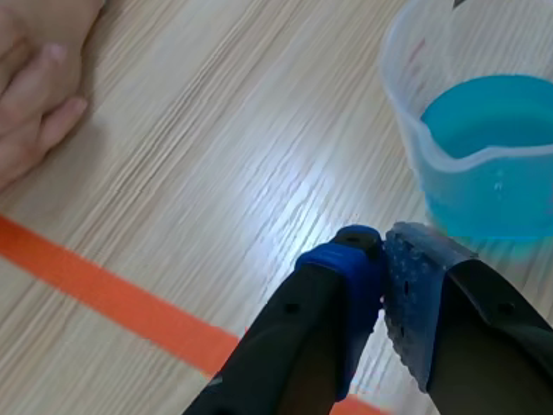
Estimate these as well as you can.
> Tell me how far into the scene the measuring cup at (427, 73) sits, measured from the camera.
234 millimetres
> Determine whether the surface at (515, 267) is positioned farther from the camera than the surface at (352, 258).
yes
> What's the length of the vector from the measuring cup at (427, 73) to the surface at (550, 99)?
58 millimetres
